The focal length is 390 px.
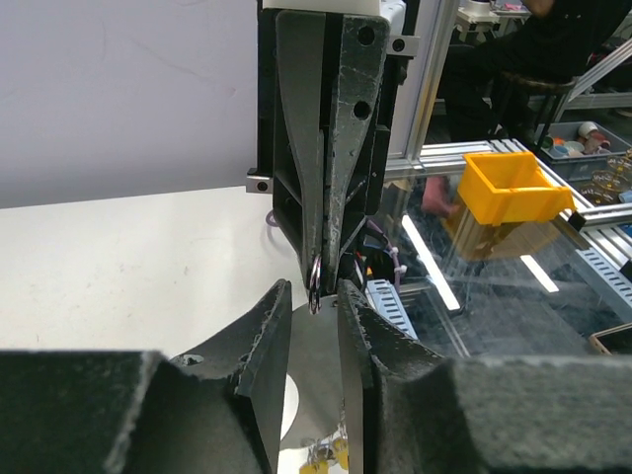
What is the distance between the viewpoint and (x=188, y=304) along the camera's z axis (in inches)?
20.79

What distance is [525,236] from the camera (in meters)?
0.663

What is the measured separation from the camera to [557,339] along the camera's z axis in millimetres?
513

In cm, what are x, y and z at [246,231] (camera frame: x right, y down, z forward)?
(-11.6, -1.5, 64.0)

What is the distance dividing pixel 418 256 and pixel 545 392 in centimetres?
60.5

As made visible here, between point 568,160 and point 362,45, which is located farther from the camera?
point 568,160

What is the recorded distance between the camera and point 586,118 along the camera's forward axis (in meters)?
2.620

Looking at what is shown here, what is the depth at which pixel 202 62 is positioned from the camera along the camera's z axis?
24.26 inches

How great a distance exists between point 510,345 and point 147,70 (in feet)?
2.194

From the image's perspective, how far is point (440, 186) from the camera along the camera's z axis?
30.36 inches

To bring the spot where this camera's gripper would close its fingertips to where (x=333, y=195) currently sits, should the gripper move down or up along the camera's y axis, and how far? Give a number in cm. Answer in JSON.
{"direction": "up", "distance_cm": 3.7}

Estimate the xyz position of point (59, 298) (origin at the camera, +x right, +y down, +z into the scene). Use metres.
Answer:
(-0.351, 0.079, 0.524)

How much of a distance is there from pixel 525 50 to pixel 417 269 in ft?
5.004

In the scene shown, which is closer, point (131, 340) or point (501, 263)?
point (131, 340)

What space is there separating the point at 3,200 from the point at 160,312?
1.448 ft

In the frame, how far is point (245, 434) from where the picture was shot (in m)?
0.061

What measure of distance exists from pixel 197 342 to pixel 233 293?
3.37 inches

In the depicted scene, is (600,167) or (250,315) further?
(600,167)

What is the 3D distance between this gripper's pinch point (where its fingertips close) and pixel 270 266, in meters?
0.442

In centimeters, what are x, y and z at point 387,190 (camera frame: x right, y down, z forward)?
(13.8, -9.8, 75.0)

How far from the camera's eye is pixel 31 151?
2.145 feet

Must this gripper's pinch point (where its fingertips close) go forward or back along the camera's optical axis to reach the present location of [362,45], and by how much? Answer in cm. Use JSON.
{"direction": "forward", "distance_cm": 2.2}

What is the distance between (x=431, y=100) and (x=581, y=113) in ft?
8.443

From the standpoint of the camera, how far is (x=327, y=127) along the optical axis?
17.3cm

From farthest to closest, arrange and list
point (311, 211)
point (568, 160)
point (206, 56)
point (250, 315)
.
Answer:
point (568, 160), point (206, 56), point (311, 211), point (250, 315)

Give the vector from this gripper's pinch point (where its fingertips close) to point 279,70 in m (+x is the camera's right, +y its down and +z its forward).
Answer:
(-0.016, -0.094, 0.023)

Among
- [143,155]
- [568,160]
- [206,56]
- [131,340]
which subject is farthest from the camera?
[568,160]
